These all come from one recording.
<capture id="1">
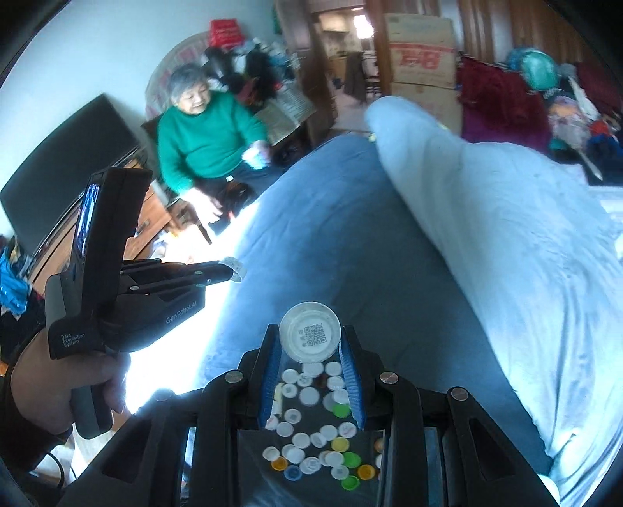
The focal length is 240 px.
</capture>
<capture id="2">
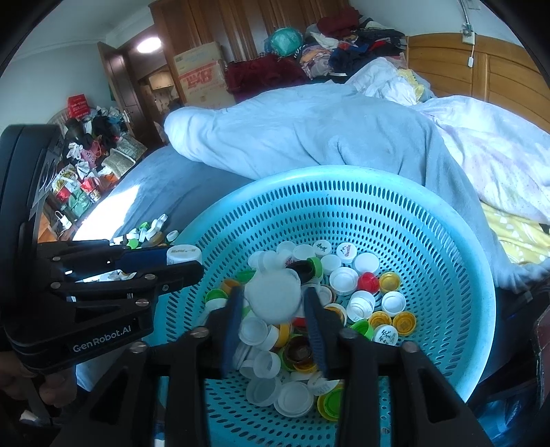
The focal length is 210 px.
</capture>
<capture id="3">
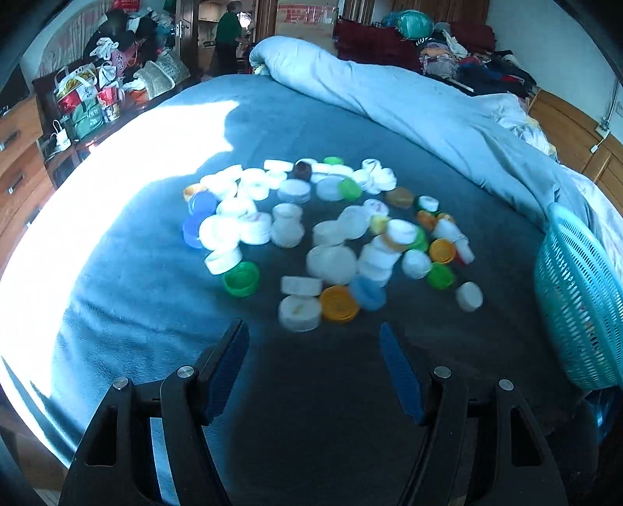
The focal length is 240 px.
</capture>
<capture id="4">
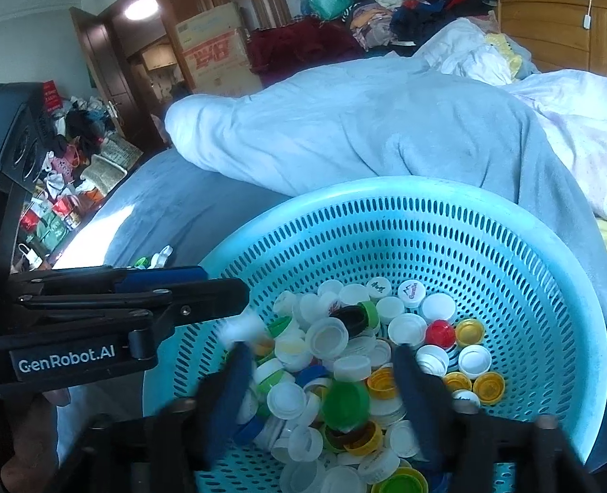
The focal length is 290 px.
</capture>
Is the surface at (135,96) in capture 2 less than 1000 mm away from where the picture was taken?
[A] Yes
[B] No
B
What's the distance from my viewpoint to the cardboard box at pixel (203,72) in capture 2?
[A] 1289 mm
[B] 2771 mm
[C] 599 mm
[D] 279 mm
A
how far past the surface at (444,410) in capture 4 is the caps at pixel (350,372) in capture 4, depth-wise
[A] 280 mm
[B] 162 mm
B
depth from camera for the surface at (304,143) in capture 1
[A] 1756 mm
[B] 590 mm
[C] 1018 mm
A
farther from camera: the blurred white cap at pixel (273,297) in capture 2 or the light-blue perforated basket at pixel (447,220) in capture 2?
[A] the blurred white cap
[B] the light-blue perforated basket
B
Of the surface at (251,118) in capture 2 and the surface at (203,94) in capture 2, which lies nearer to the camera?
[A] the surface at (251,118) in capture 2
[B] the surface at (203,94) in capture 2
A
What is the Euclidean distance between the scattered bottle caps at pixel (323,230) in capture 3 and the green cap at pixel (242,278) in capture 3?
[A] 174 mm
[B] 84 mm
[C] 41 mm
B
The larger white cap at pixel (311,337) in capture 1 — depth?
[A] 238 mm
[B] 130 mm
B
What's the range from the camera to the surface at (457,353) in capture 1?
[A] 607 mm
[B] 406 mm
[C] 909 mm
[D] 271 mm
B
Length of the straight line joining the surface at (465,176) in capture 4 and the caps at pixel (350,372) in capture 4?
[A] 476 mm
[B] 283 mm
B
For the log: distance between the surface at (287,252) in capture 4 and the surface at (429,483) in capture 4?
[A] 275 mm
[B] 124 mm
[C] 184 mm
A
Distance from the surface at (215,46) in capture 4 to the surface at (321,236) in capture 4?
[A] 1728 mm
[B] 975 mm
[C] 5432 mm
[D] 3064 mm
A
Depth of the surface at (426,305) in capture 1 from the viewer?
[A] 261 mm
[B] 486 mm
B
